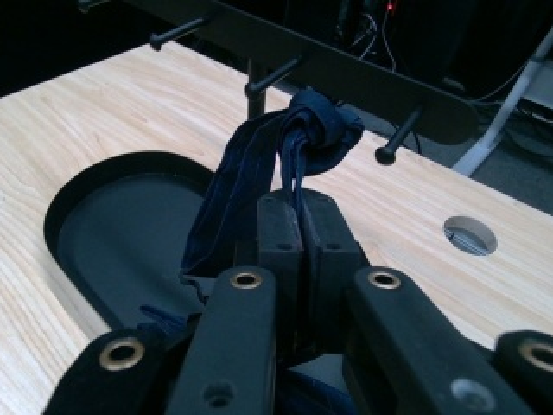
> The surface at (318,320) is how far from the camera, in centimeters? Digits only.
8.5
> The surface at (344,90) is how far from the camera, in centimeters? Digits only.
19.2
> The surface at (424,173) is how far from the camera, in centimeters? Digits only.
42.6
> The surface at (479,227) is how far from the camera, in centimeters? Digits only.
38.4
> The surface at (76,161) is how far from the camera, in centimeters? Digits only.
39.7
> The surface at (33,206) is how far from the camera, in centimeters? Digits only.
34.9
